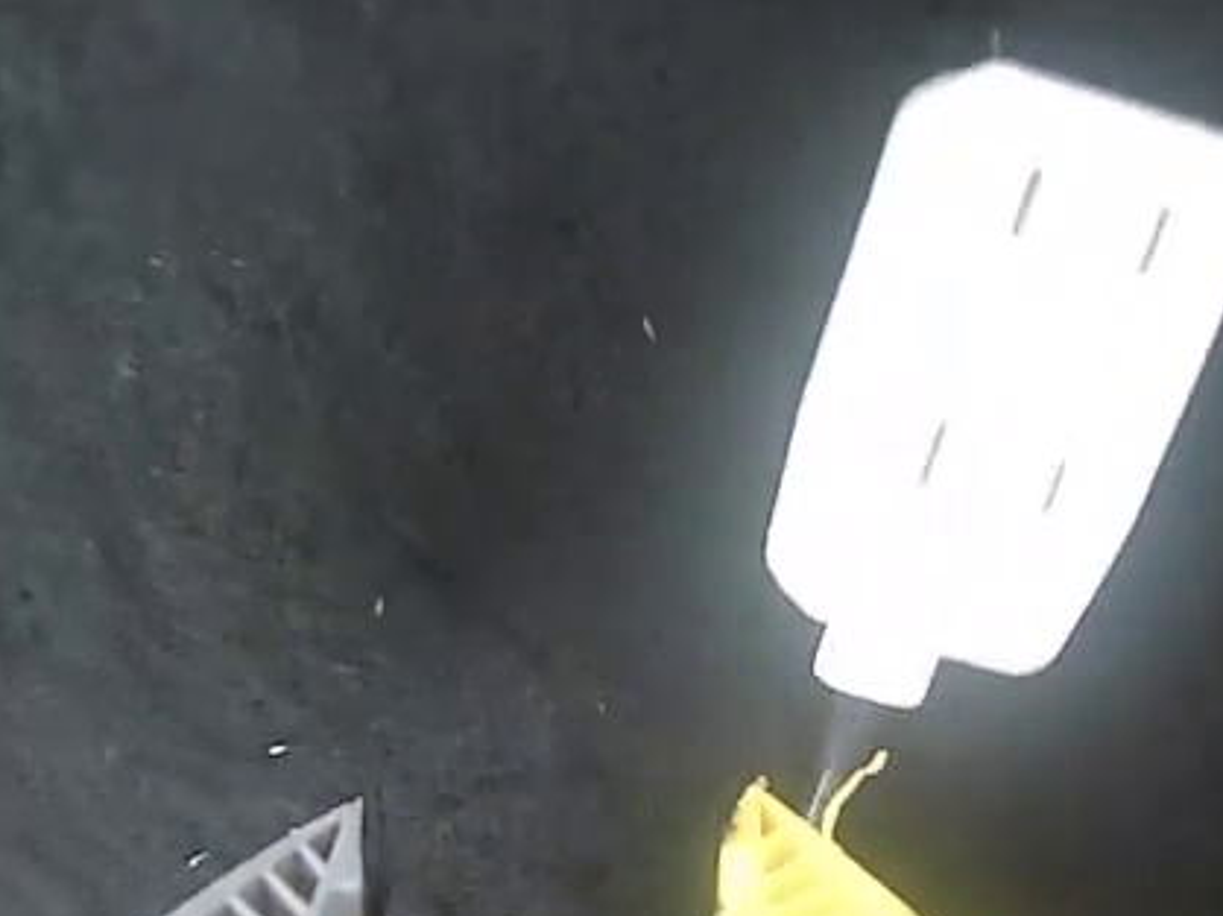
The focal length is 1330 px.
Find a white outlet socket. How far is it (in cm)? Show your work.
Position in the image: (1019, 370)
Endpoints: (900, 706), (1105, 93)
Span in pixels = √((1105 - 900)² + (706 - 93)²) = 646 px
True span ≈ 5.8 cm
Distance = focal length × true span / span in pixels = 1330 × 5.8 / 646 = 11.9 cm
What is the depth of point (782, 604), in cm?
14.5
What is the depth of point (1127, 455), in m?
0.12
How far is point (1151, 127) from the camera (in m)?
0.12
